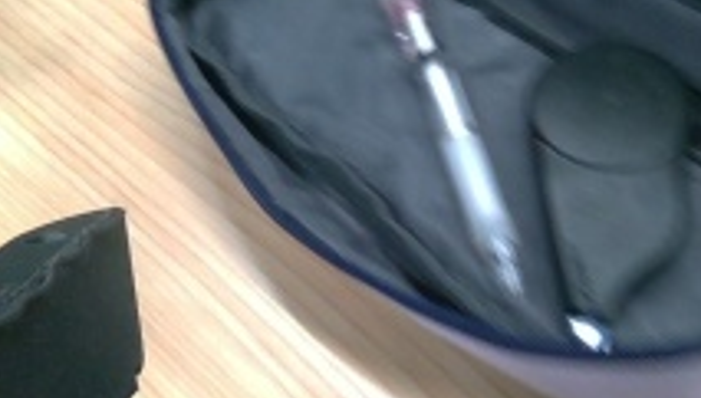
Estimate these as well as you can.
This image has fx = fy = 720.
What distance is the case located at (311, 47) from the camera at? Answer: Roughly 9.7 inches.
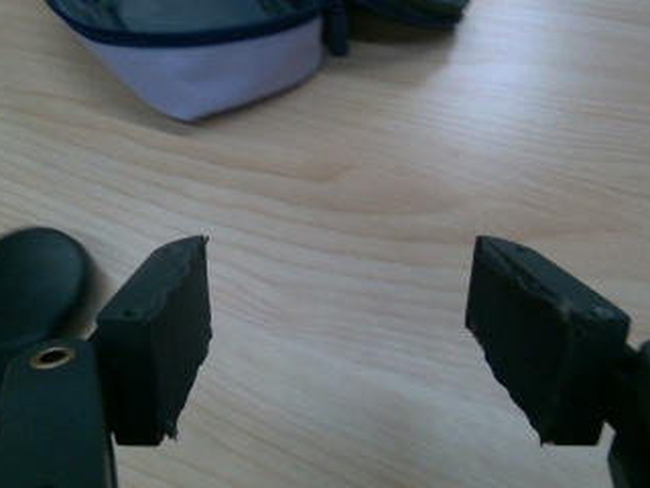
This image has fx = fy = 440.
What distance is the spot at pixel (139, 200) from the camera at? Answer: Roughly 7.5 inches.
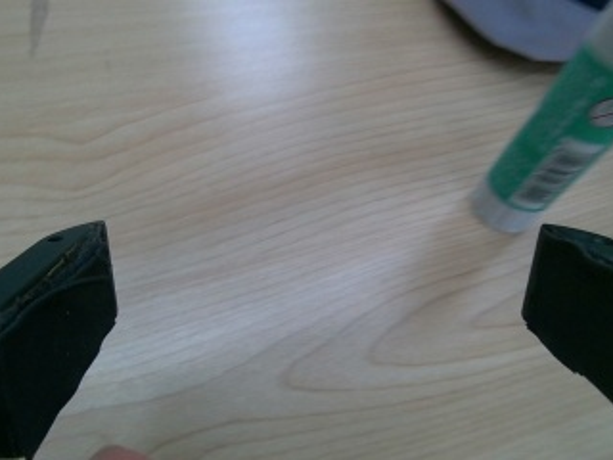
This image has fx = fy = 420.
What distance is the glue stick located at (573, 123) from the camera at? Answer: Roughly 5.0 inches.
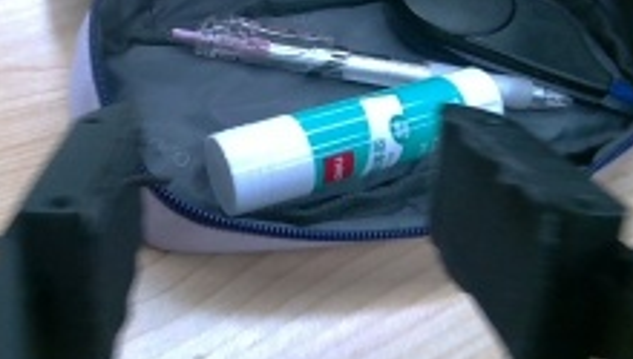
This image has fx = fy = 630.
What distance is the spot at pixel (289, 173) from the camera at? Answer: Roughly 7.3 inches.
